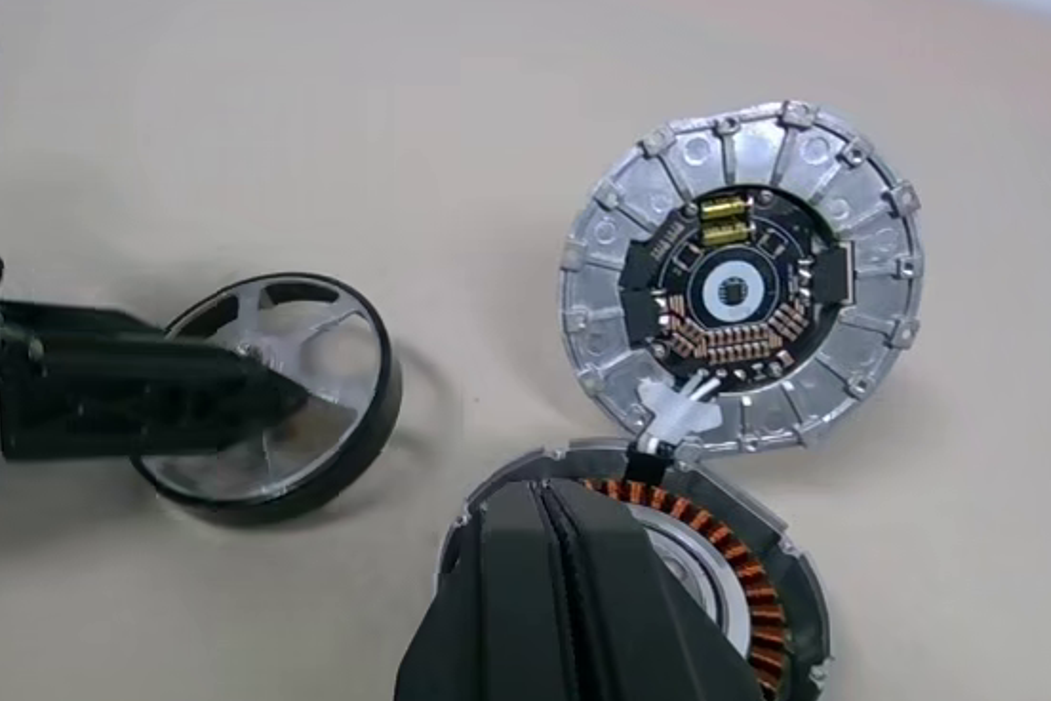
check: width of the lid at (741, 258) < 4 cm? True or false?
False.
